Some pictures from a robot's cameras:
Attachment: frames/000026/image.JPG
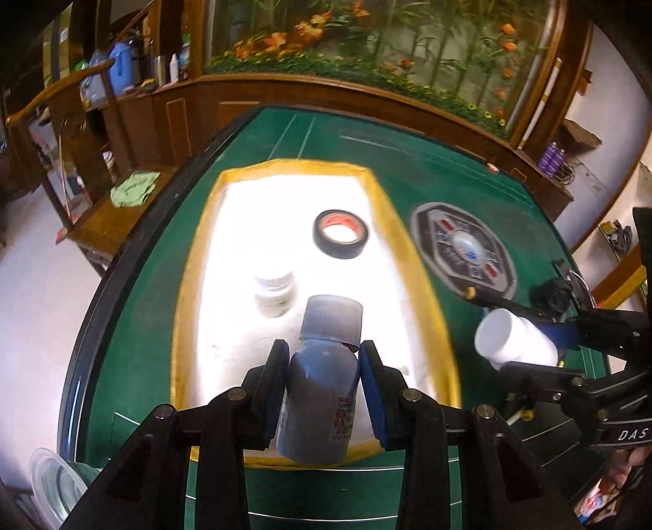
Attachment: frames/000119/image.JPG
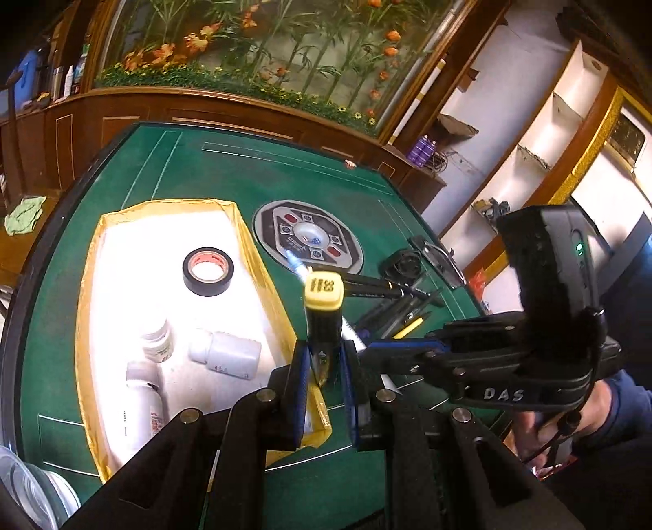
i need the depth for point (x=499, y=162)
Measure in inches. 41.1 in
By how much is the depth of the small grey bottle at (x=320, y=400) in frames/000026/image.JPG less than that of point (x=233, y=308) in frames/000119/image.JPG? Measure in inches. 6.4 in
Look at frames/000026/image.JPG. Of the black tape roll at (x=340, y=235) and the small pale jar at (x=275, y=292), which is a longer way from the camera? The black tape roll
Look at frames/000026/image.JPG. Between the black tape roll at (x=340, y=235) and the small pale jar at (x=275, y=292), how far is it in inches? 4.7 in
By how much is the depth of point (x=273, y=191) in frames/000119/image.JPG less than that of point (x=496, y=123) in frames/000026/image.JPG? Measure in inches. 19.6 in
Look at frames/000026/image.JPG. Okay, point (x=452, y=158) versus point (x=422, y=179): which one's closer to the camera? Point (x=422, y=179)
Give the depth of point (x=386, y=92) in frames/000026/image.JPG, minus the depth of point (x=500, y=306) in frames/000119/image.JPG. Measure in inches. -12.7 in
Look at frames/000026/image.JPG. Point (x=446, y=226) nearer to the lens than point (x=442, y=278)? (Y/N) N
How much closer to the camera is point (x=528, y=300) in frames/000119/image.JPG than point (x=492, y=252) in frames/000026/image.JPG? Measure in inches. 7.6 in
